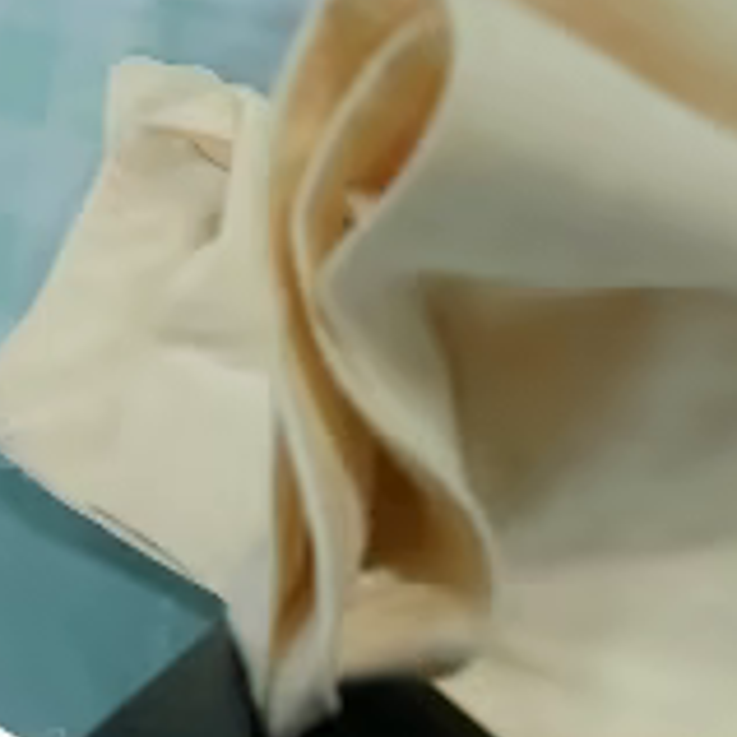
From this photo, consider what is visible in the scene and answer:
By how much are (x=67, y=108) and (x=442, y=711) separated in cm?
35.9

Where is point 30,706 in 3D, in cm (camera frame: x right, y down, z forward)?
(-14.3, 14.4, 43.6)

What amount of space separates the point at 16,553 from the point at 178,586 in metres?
0.087

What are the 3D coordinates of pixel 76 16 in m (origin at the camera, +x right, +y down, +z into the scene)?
(-0.119, -0.144, 0.434)

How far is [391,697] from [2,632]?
0.345 metres

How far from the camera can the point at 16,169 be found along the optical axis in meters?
0.448

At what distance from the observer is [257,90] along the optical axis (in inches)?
15.53

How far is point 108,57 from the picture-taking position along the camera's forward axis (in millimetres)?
425

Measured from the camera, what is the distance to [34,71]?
17.47 inches

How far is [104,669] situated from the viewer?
41.8 cm

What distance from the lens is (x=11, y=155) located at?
1.474ft

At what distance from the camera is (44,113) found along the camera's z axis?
44.1 centimetres

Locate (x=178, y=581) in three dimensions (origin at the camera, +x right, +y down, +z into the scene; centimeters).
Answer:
(-7.3, 8.2, 40.3)

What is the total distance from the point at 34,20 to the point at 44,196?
0.243 feet

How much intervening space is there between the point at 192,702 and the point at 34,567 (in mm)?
321

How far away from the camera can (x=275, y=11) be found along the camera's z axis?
0.392m

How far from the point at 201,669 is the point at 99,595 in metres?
0.285

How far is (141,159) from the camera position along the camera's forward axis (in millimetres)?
392
